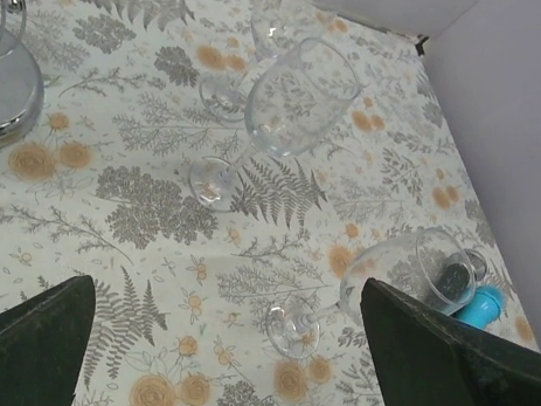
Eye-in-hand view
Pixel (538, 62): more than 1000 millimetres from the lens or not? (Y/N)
N

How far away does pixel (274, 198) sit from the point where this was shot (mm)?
556 millimetres

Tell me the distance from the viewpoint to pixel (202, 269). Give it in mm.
456 millimetres

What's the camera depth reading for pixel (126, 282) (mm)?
405 millimetres

